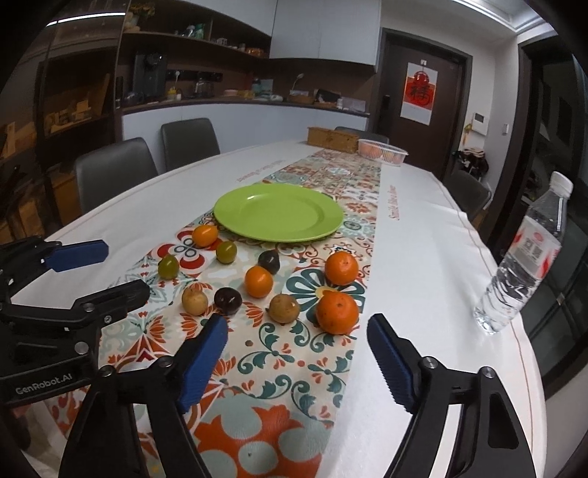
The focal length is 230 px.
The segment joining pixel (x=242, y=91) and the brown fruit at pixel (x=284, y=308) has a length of 2.246 m.
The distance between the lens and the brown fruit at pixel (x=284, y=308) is 0.201 m.
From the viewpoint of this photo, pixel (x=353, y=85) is 1.718 m away.
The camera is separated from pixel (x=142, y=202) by 0.403 m.
